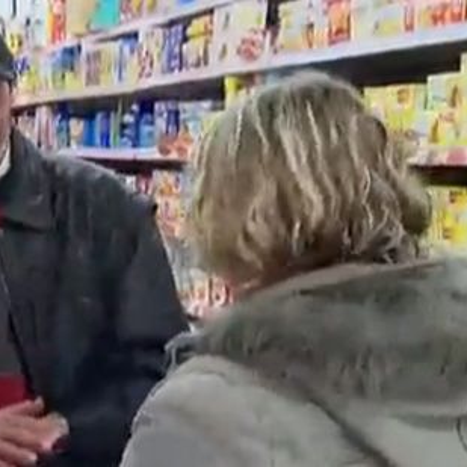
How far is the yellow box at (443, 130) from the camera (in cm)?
308.0
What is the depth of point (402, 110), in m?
3.262
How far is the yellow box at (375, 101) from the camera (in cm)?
338.4
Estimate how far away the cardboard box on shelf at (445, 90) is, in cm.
309.0
